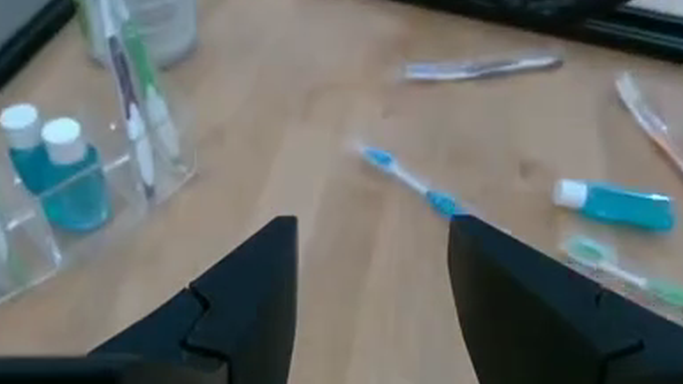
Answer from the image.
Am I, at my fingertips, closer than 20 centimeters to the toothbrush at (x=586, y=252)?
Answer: No.
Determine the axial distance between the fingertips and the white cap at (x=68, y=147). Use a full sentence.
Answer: Depth-wise, along the approach, the white cap at (x=68, y=147) lies in front of the fingers by 22.7 centimeters.
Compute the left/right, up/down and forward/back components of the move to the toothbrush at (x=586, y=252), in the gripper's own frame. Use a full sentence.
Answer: The fingertips will meet the toothbrush at (x=586, y=252) after a gripper-frame move of 19.0 centimeters to the right, 17.3 centimeters down and 27.7 centimeters forward.
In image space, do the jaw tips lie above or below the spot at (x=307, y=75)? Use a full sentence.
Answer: In the picture, the jaw tips are below the spot at (x=307, y=75).
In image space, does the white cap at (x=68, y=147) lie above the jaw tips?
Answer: Yes.
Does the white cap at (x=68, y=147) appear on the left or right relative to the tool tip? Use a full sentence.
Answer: Relative to the gripper, the white cap at (x=68, y=147) is on the left.
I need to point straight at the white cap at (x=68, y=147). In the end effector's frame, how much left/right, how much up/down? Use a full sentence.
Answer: To center the white cap at (x=68, y=147) on the tool axis, the gripper moves 16.3 centimeters to the left and 7.0 centimeters down.
